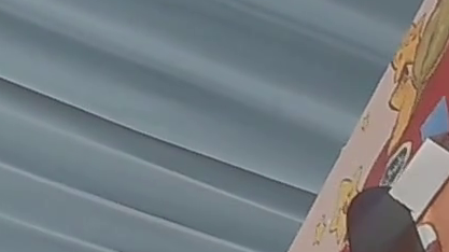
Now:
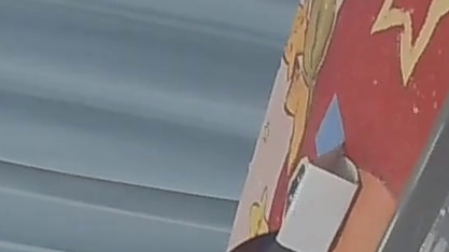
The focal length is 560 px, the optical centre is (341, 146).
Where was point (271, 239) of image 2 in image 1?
[384, 191]
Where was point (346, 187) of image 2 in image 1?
out of view
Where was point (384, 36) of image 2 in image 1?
out of view
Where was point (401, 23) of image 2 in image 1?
out of view
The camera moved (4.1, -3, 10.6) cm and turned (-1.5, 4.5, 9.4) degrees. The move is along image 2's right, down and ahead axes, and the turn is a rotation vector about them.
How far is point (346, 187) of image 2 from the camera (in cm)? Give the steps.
Match in image 1: out of view, so can't triangulate
Depth by eye ≈ 26.4 cm
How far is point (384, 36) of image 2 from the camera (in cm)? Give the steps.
Match in image 1: out of view, so can't triangulate
Depth by eye ≈ 26.6 cm
